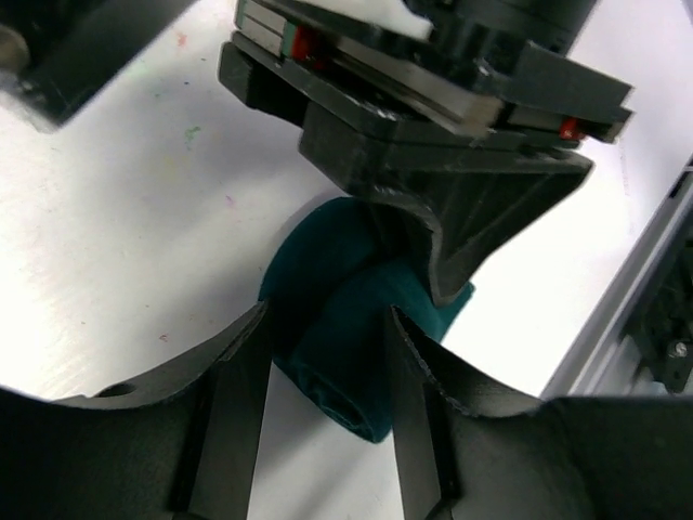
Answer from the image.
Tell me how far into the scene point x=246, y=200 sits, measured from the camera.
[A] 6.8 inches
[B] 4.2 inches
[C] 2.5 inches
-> A
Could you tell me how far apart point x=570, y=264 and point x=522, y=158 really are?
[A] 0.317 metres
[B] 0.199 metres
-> B
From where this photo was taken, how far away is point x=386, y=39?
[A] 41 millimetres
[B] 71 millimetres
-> B
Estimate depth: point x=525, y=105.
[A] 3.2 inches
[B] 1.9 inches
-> A
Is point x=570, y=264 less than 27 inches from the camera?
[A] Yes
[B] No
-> A
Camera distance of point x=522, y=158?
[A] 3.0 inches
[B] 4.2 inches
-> B
